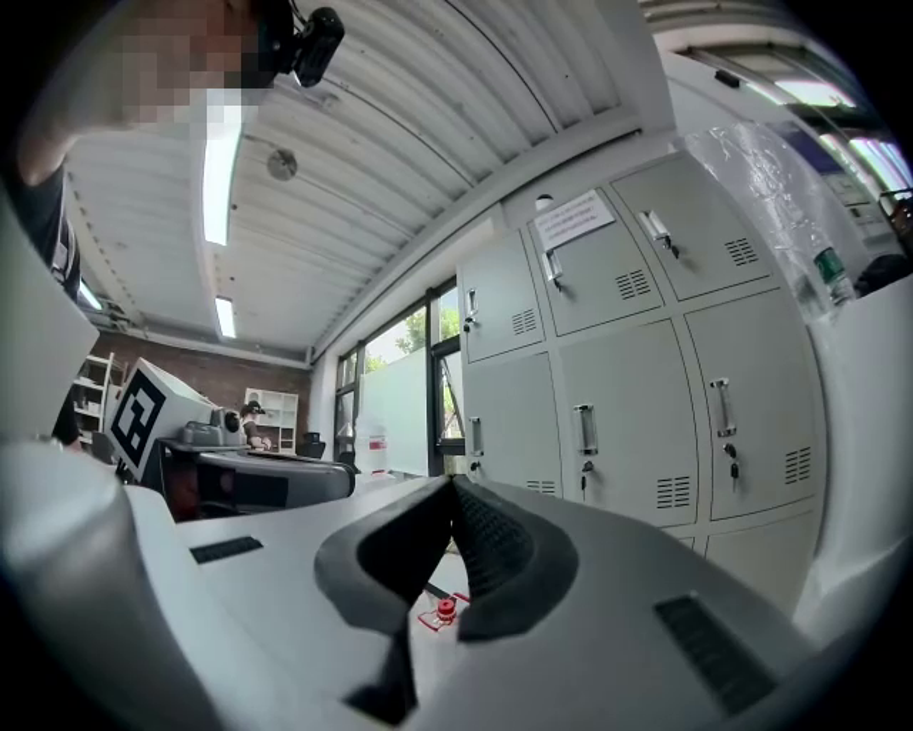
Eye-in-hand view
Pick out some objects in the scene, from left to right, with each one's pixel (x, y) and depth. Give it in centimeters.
white shelf: [281, 409]; 348.3 cm
black office chair: [315, 450]; 271.0 cm
grey metal locker: [500, 309]; 64.5 cm
grey metal locker: [509, 406]; 55.3 cm
white paper sign: [588, 212]; 47.8 cm
grey metal locker: [599, 276]; 45.0 cm

